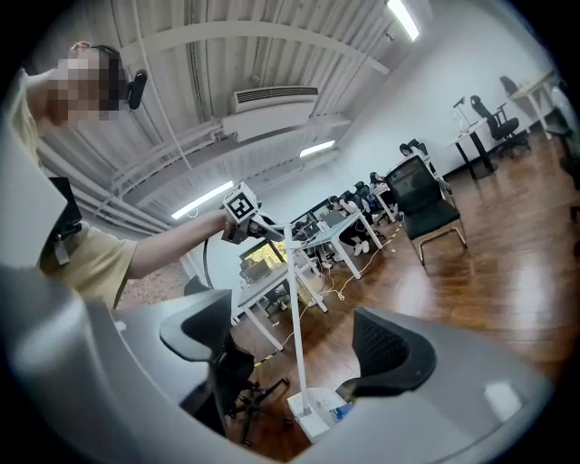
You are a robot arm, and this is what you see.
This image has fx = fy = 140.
the spot at pixel column 295, row 149 distance from the spot at pixel column 401, row 309 (feet)	12.7
the spot at pixel column 301, row 304 depth (feet)	6.8
the spot at pixel column 315, row 309 range from camera (feet)	5.5
